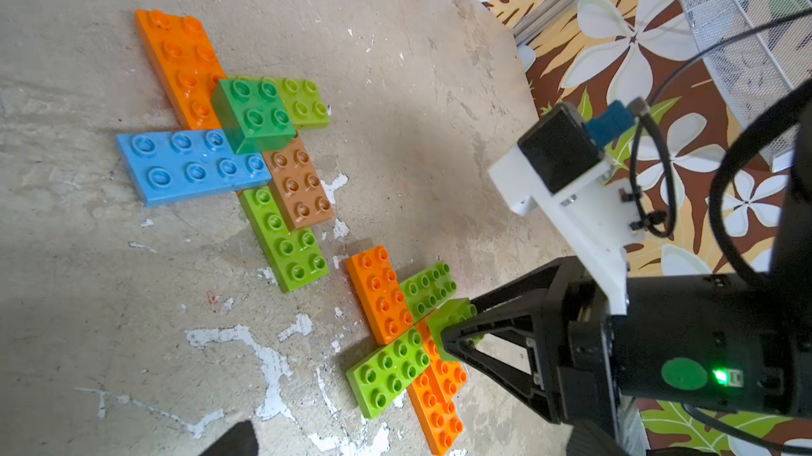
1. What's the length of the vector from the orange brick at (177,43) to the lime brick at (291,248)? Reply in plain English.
Just about 119mm.
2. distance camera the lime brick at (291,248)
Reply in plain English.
It's about 201mm away.
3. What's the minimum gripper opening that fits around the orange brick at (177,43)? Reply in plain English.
33mm
